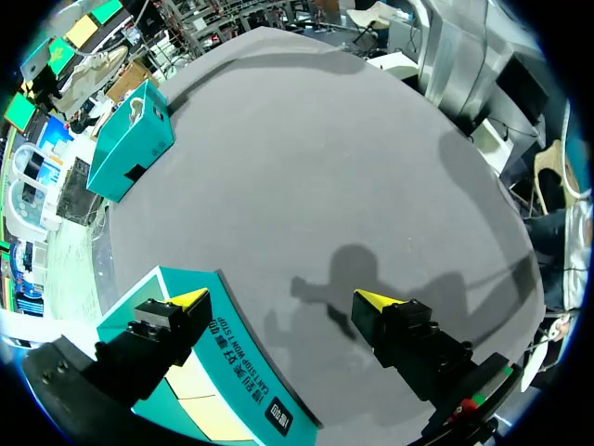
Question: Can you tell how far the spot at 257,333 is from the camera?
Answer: 28.7 centimetres

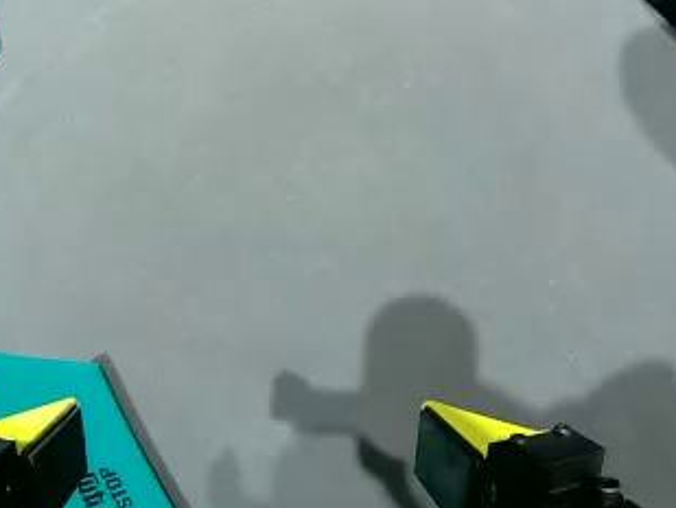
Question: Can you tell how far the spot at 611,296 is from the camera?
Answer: 29.5 centimetres

